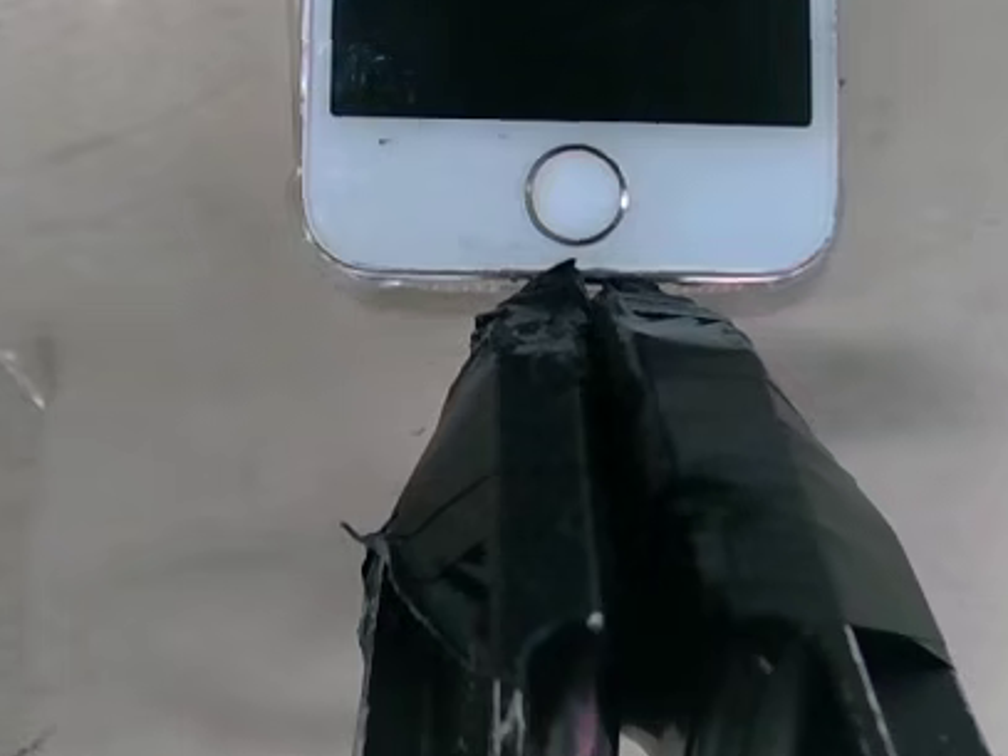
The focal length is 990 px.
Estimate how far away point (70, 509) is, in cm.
10.9
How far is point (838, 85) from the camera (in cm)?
11.1
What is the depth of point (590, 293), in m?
0.103
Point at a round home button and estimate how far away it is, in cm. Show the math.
Location: (575, 194)
Endpoints: (539, 159), (611, 231)
Apparent span = sqrt((611 - 539)^2 + (231 - 159)^2) = 102 px
True span: about 1.1 cm
Distance from the camera = focal length * true span / apparent span = 990 * 1.1 / 102 = 10.7 cm
